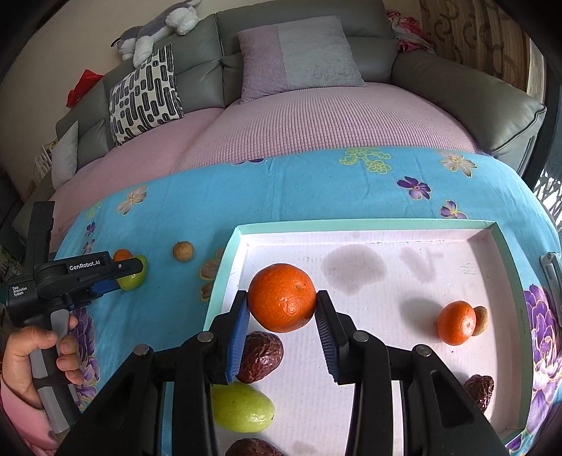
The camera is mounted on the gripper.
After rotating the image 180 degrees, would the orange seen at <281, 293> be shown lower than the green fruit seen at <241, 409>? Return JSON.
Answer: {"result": "yes"}
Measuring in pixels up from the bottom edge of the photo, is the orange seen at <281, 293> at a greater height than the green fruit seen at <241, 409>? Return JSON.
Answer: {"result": "yes"}
